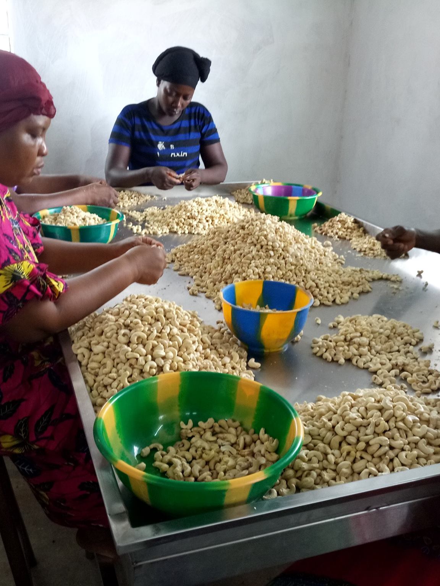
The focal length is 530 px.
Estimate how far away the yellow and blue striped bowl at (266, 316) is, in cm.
131.9
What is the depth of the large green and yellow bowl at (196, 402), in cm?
95.6
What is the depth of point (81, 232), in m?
1.979
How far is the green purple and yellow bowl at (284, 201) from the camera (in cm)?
255.3
